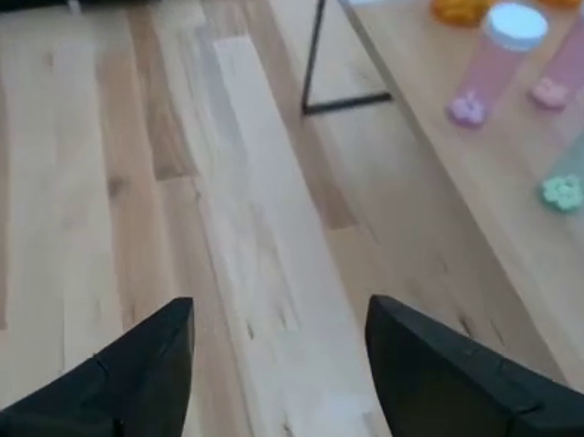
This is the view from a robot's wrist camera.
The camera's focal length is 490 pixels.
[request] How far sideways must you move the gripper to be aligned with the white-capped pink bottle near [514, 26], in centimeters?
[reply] Right: 12.0 centimeters.
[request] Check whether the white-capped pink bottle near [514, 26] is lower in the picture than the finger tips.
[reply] No.
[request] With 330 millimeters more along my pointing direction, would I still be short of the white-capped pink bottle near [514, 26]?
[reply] No.
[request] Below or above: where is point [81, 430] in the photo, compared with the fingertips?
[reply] Below.
